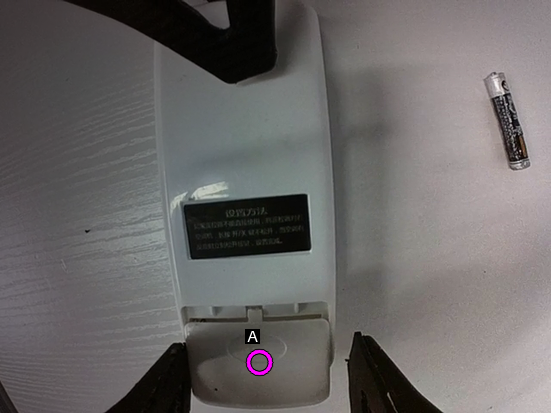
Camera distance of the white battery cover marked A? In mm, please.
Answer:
90 mm.
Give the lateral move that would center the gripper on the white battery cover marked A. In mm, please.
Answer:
Left: 3 mm.
